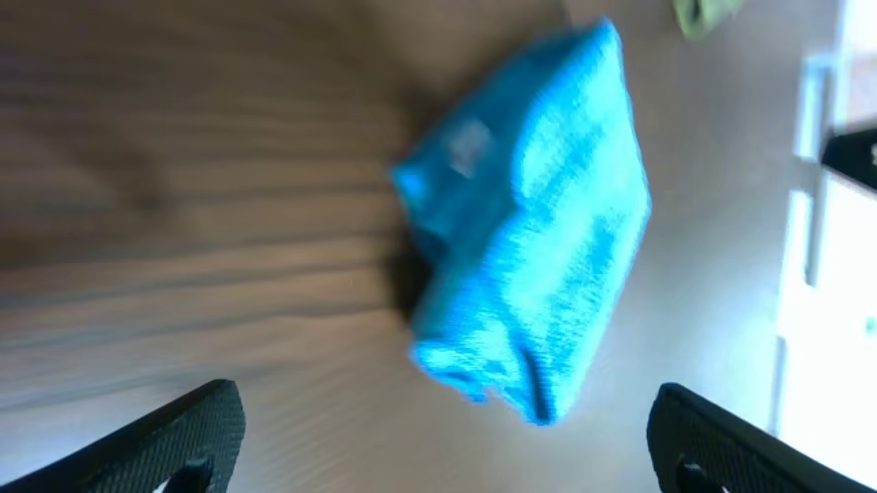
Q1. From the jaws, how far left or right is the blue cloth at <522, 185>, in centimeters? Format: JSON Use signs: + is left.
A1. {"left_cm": -3.0}

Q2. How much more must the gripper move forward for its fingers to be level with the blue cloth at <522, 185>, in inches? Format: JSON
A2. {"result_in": 3.5}

